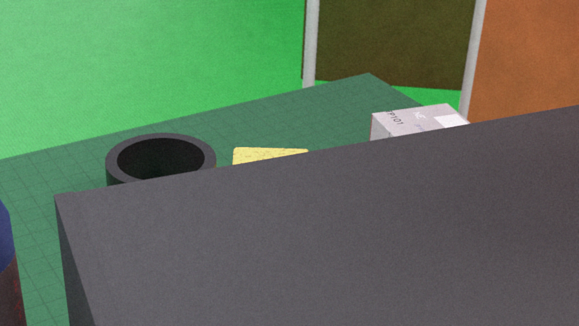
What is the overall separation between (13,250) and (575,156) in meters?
0.340

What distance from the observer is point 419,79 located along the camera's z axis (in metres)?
1.943

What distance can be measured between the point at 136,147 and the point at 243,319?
0.404 m

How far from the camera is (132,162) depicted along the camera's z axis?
738mm

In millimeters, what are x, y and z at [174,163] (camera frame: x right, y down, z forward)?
(-107, 1, 756)

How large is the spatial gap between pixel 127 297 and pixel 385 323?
11.6cm

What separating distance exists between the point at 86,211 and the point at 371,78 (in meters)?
0.618

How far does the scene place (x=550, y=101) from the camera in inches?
40.67

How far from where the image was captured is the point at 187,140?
2.429 ft

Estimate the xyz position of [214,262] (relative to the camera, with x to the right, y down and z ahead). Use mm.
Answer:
(-36, 48, 393)

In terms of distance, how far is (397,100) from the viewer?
943mm

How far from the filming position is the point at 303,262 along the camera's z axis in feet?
1.296

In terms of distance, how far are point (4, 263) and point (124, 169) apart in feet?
0.907

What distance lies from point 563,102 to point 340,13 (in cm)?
93.1

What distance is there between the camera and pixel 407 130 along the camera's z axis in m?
0.775

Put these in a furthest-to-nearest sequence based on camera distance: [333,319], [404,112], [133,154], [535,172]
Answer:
[404,112]
[133,154]
[535,172]
[333,319]

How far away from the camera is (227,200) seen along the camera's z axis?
1.446ft

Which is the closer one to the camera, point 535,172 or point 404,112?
point 535,172

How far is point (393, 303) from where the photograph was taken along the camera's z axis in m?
0.372

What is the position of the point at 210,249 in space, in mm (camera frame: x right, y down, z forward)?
(-39, 42, 402)

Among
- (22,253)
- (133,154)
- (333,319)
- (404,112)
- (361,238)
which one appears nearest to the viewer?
(333,319)

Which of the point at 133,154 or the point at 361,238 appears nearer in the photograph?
the point at 361,238

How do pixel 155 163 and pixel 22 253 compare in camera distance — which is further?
pixel 155 163
